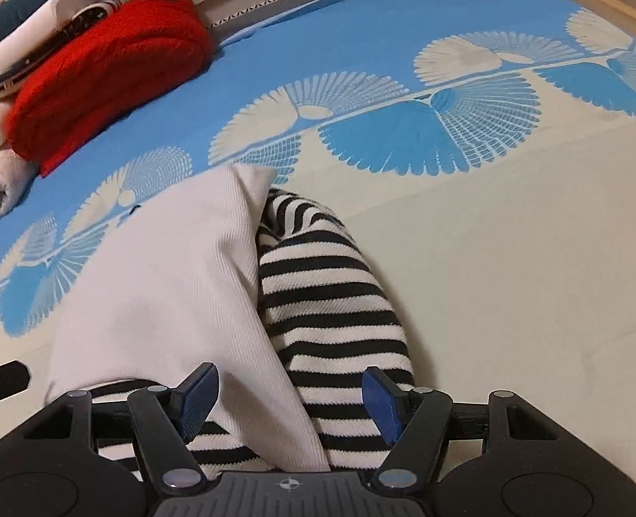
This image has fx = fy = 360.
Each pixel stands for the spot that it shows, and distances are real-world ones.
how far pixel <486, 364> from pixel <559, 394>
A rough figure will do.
approx. 5 cm

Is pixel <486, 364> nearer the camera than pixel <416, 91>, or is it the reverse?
pixel <486, 364>

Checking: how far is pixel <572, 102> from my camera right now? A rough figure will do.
approx. 32 cm

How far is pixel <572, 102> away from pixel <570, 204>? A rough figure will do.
approx. 17 cm

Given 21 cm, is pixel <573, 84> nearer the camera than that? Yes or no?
no

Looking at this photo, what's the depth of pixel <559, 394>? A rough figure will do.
approx. 18 cm

